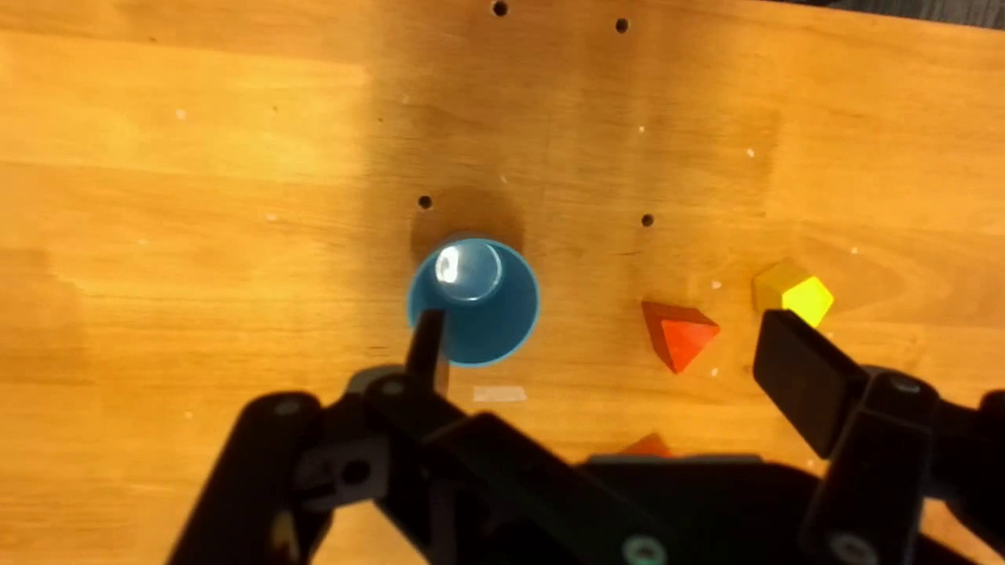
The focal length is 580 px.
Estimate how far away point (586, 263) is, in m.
0.42
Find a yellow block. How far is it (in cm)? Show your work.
Position in the image: (789, 297)
Opposite edges: (752, 280), (833, 302)
Size in the image = √((833 − 752)² + (302 − 280)²) = 84 px
Real size ≈ 6.1 cm
Distance from the camera = focal length × real size / size in the image = 580 × 6.1 / 84 = 42.1 cm
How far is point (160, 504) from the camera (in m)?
0.43
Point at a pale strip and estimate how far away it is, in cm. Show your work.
Position in the image: (500, 392)
Opposite edges: (472, 394), (526, 394)
Size in the image = 526 − 472 = 54 px
Real size ≈ 4.2 cm
Distance from the camera = focal length × real size / size in the image = 580 × 4.2 / 54 = 45.1 cm
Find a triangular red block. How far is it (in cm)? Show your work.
Position in the image: (685, 338)
Opposite edges: (643, 301), (699, 352)
Size in the image = √((699 − 643)² + (352 − 301)²) = 76 px
Real size ≈ 5.5 cm
Distance from the camera = focal length × real size / size in the image = 580 × 5.5 / 76 = 42.0 cm
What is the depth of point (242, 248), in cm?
39.0
